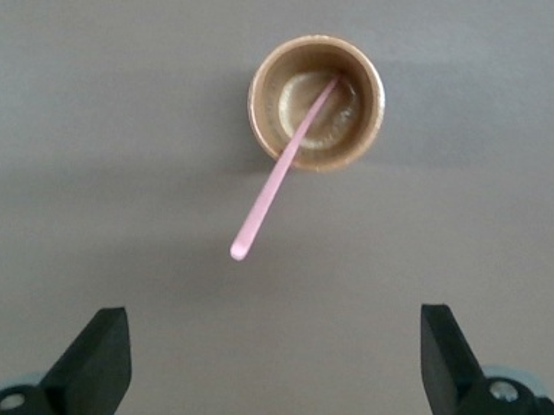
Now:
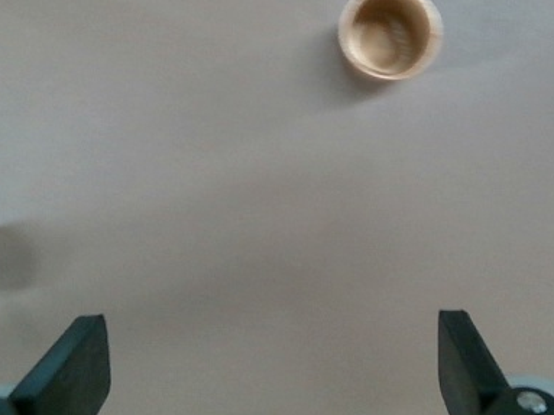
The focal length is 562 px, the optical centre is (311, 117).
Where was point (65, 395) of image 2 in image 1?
on the gripper
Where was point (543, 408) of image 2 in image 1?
on the gripper
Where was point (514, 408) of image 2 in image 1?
on the gripper
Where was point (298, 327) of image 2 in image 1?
out of view
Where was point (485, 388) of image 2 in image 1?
on the gripper
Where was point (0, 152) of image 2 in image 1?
out of view
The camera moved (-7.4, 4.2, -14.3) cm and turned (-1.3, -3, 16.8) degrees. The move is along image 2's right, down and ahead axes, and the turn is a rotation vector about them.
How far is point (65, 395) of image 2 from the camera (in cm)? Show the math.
Same point in image 1: it moves with the camera, so can't triangulate
Estimated depth ≈ 12.2 cm
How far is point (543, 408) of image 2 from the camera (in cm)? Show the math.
Same point in image 1: it moves with the camera, so can't triangulate
Estimated depth ≈ 10.1 cm
